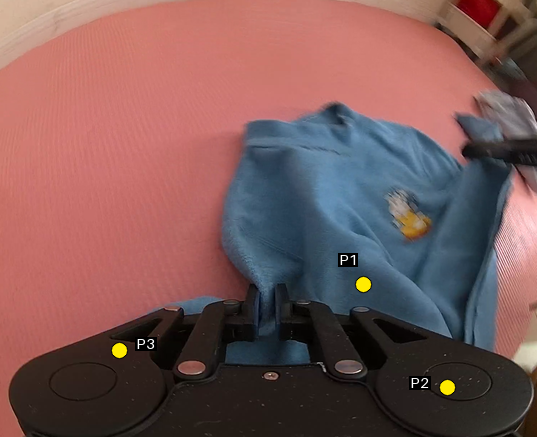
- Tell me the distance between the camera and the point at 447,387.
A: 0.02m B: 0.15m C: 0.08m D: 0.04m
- D
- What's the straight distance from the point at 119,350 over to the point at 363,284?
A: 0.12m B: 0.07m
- A
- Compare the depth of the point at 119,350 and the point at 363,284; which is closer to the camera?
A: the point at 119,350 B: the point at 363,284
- A
